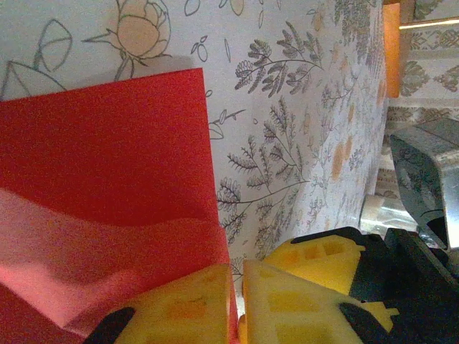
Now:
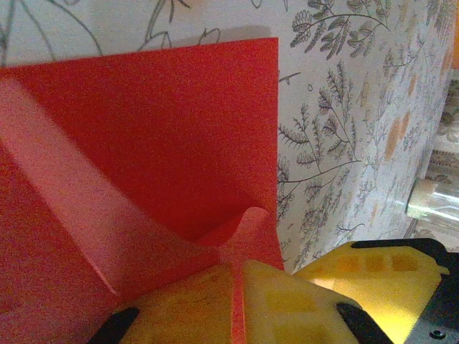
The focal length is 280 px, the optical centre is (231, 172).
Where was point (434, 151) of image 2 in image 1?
[380, 169]
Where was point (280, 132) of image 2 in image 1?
[229, 160]
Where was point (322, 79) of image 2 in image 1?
[266, 114]
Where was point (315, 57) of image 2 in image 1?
[257, 96]
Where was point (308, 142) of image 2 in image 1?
[257, 167]
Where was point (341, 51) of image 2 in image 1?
[281, 89]
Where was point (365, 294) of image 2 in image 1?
hidden
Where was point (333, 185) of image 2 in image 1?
[284, 204]
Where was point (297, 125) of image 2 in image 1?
[245, 153]
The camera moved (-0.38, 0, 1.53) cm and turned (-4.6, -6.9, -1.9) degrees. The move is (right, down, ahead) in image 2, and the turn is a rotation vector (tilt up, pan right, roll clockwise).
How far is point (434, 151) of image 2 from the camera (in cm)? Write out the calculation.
Match in image 1: (380, 169)
Lens distortion: small
Without the rotation = (380, 169) rotated by (4.6, 6.9, 1.9) degrees = (428, 151)
Shift in x = 428 - 434 = -6 px, too small to triangulate
Depth ≈ 58.0 cm
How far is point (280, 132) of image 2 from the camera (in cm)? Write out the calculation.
Match in image 1: (229, 160)
Lens distortion: small
Without the rotation = (229, 160) rotated by (4.6, 6.9, 1.9) degrees = (264, 138)
Shift in x = 264 - 280 = -16 px
Pixels from centre = 264 - 231 = 33 px
Depth = (focal length * move right - pixels from centre * move ahead) / shift = (280 * (-0.38) - 33 * 1.53) / (-16) = (-106.4 - 50.49) / (-16) = -156.89 / (-16) = 9.8 cm
